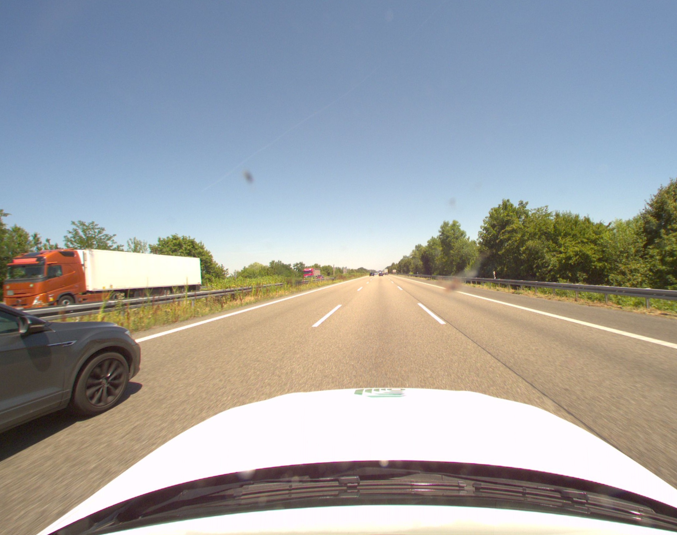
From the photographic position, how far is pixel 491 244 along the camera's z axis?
3432 cm

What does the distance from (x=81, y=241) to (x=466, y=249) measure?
46.9 metres

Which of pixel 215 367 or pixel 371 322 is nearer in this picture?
pixel 215 367

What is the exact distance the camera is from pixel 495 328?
7636mm

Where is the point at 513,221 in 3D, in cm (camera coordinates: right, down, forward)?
(1769, -457, 2996)

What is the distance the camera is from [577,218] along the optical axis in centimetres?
2238

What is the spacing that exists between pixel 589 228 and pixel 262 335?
84.7ft

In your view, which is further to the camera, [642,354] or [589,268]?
[589,268]

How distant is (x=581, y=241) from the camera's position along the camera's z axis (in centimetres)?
2180

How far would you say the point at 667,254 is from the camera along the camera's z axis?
16.8 metres

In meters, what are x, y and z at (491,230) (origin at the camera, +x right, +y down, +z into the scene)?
(16.97, -4.09, 33.11)

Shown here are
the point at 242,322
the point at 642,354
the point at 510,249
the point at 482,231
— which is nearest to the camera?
the point at 642,354

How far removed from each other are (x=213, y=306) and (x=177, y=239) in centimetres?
4736

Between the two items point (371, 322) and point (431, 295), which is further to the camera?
point (431, 295)

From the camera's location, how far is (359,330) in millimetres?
8174

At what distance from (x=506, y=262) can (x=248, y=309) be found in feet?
78.2

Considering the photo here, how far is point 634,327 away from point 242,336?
9678 millimetres

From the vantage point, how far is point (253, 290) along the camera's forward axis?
19487mm

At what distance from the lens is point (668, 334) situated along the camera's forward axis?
6120 mm

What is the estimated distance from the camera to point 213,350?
22.0 feet

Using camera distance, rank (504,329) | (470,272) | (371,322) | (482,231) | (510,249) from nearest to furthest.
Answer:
(504,329) → (371,322) → (510,249) → (482,231) → (470,272)

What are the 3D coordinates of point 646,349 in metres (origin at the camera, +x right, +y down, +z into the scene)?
(5.63, 1.48, 5.13)

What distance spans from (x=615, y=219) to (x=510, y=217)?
11.1 meters
